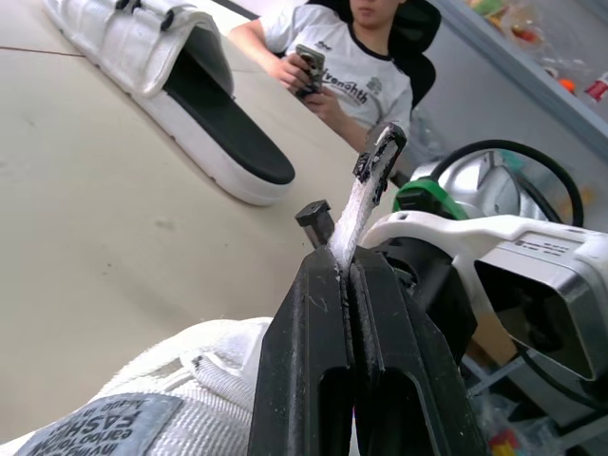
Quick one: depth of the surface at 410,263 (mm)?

156 millimetres.

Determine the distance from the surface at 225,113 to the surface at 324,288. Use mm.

268 millimetres.

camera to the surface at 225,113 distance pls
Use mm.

309 millimetres.

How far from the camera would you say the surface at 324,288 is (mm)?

73 millimetres.

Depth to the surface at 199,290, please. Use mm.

195 millimetres.

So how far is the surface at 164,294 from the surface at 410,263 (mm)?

115 millimetres.

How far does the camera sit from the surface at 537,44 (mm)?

1188 millimetres.

